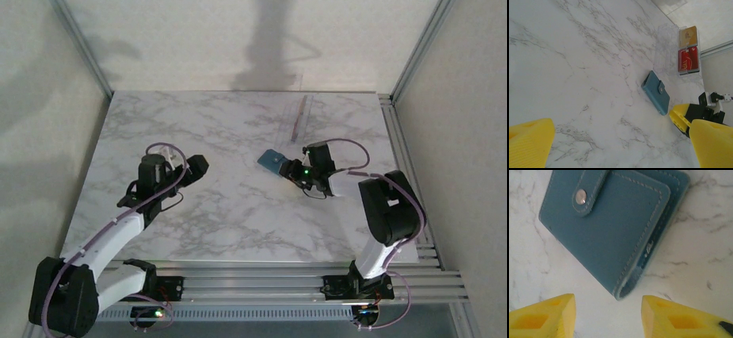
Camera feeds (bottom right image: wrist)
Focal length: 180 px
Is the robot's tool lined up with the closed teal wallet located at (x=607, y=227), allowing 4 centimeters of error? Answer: Yes.
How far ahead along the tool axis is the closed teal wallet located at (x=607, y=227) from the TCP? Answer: Roughly 0.030 meters.
